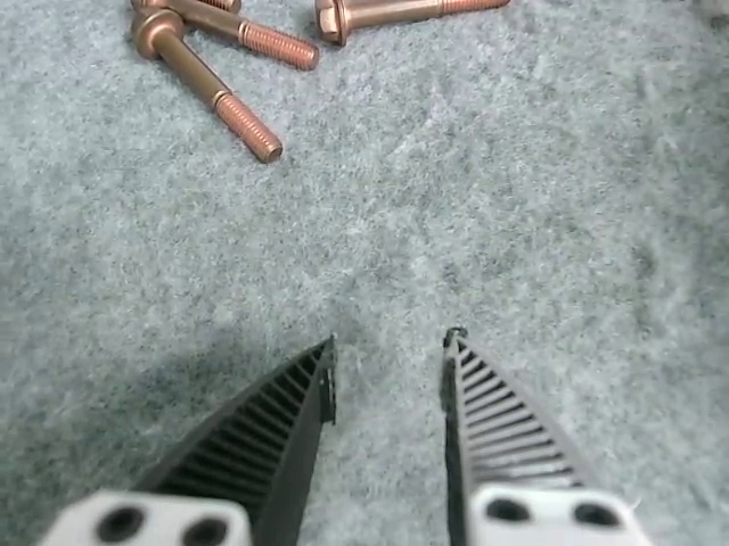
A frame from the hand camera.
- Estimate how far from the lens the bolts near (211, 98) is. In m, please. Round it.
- 0.19 m
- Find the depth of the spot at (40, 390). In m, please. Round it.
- 0.17 m
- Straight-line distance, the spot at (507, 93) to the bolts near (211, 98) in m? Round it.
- 0.11 m
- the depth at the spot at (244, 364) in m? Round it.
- 0.17 m
